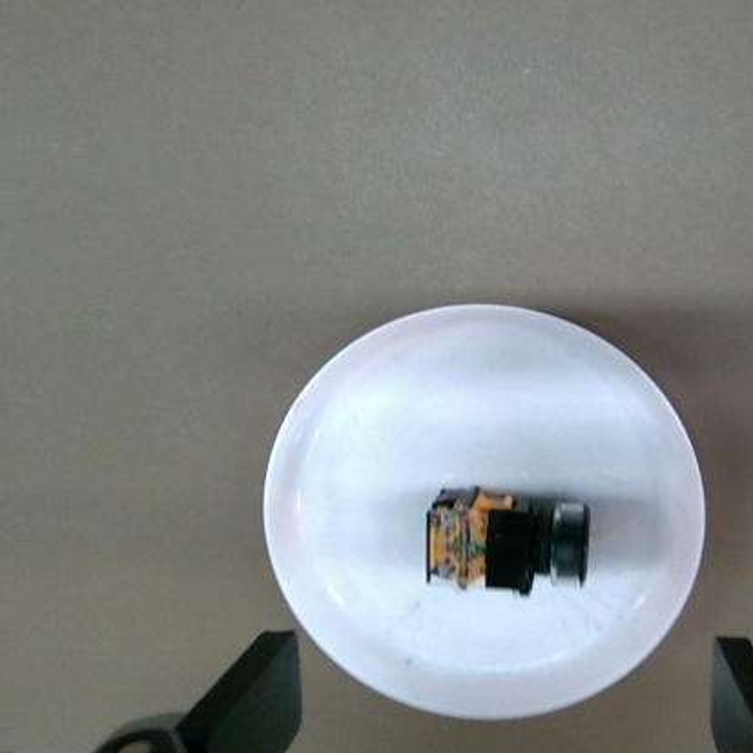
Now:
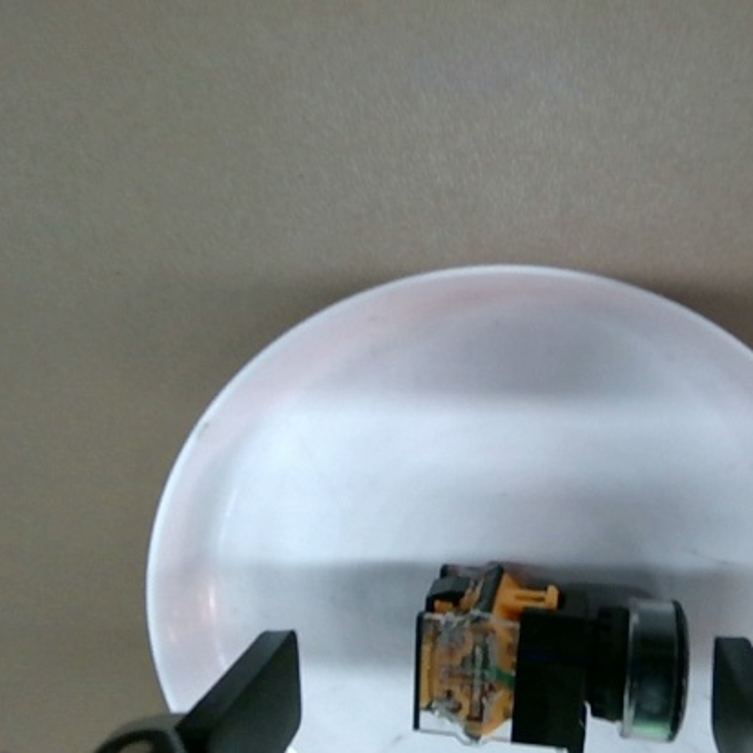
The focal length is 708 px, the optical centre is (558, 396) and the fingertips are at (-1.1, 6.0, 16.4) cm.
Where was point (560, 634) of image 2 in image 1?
[513, 523]
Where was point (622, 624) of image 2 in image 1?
[550, 517]
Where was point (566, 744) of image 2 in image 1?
[518, 586]
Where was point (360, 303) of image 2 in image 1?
[385, 329]
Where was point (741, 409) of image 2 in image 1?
[624, 389]
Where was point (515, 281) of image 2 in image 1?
[479, 313]
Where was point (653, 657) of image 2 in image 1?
[568, 535]
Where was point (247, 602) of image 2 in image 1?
[320, 516]
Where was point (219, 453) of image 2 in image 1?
[302, 422]
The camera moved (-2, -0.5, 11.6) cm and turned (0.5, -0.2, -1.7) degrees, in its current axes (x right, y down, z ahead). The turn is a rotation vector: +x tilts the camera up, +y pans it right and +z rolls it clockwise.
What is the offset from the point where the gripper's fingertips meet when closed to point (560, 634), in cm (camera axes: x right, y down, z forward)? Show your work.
Match in image 1: (513, 523)
Lens distortion: small
Corrected for the turn = (513, 523) rotated by (-0.5, 0.2, 1.7) degrees = (512, 528)
Shift in y = 528 − 634 = -106 px
Pixels from centre = 528 − 396 = 132 px
Depth = (focal length × move down − pixels from centre × move ahead) / shift = (708 × (-0.5) − 132 × 11.6) / (-106) = (-354 − 1531.2) / (-106) = -1885.2 / (-106) = 17.8 cm
Right of the camera = (x − centre x) × depth / focal length = (560 − 558) × 17.8 / 708 = 0.1 cm
Down from the camera = (y − centre y) × depth / focal length = (634 − 396) × 17.8 / 708 = 6.0 cm
Offset = (right, down, depth) − fingertips = (0.1, 6.0, 17.8) − (-1.1, 6.0, 16.4) = (1.2, 0.0, 1.4) cm
Is that point where the fingertips would close? maybe
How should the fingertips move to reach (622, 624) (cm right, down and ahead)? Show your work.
Match in image 1: (550, 517)
Lens distortion: small
Corrected for the turn = (550, 517) rotated by (-0.5, 0.2, 1.7) degrees = (549, 523)
Shift in y = 523 − 624 = -101 px
Pixels from centre = 523 − 396 = 127 px
Depth = (focal length × move down − pixels from centre × move ahead) / shift = (708 × (-0.5) − 127 × 11.6) / (-101) = (-354 − 1473.2) / (-101) = -1827.2 / (-101) = 18.1 cm
Right of the camera = (x − centre x) × depth / focal length = (622 − 558) × 18.1 / 708 = 1.6 cm
Down from the camera = (y − centre y) × depth / focal length = (624 − 396) × 18.1 / 708 = 5.8 cm
Offset = (right, down, depth) − fingertips = (1.6, 5.8, 18.1) − (-1.1, 6.0, 16.4) = (2.7, -0.2, 1.7) cm
Is that point where the fingertips would close? no
